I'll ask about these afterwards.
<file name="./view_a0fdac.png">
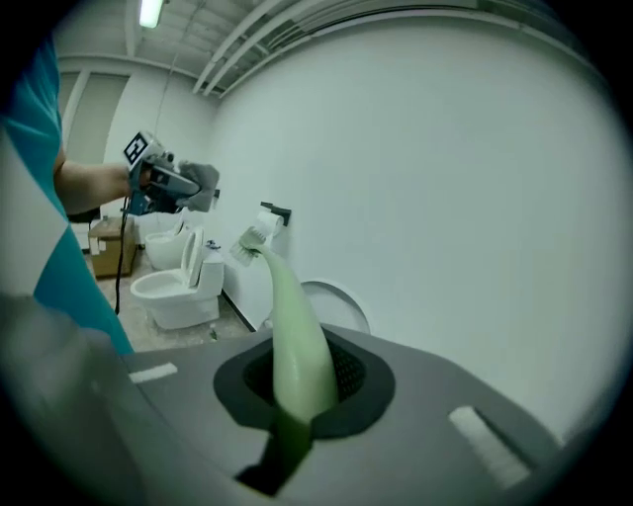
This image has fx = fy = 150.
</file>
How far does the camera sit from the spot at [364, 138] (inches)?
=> ~20.6 inches
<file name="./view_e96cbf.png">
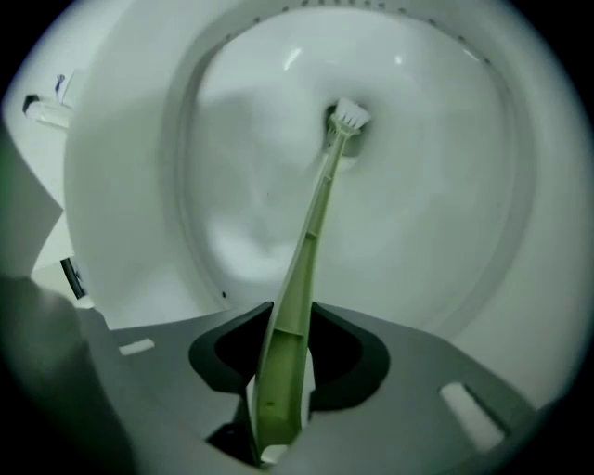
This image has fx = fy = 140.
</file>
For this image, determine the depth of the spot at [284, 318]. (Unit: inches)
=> ~3.6 inches
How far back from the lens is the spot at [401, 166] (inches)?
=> ~7.3 inches
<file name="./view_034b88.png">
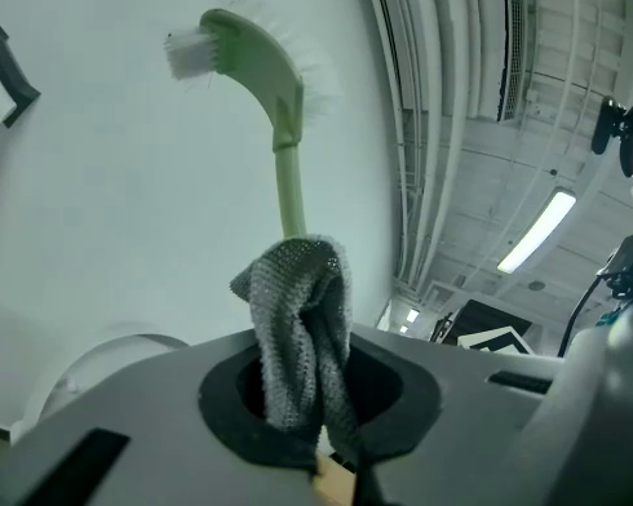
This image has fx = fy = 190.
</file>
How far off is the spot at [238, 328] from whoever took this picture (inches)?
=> ~30.8 inches
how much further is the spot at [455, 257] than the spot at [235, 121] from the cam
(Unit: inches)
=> ~73.5 inches
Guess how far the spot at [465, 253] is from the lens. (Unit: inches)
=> ~84.0 inches
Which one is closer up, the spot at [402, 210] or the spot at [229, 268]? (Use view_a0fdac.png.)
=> The spot at [402, 210]
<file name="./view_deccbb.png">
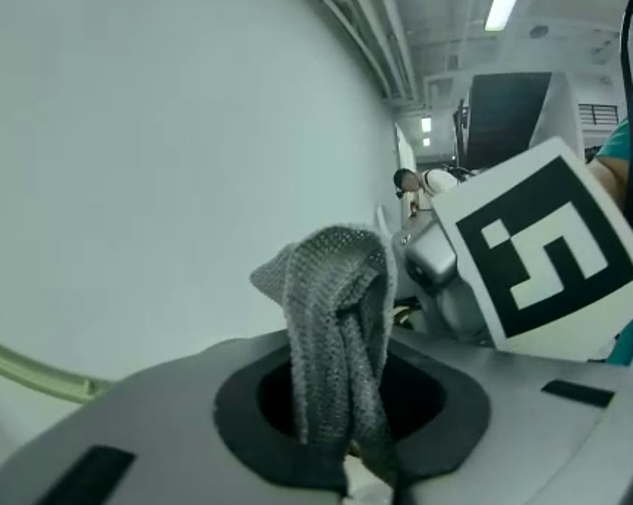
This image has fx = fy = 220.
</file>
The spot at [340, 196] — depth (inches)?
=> ~54.7 inches
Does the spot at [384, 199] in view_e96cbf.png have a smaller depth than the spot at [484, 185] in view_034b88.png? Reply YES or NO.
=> YES
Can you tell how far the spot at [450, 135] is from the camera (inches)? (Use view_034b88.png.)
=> ~47.8 inches
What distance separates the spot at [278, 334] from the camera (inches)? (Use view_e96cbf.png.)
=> ~3.4 inches
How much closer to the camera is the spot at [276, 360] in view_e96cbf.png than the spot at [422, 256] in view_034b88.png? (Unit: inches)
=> 89.2 inches
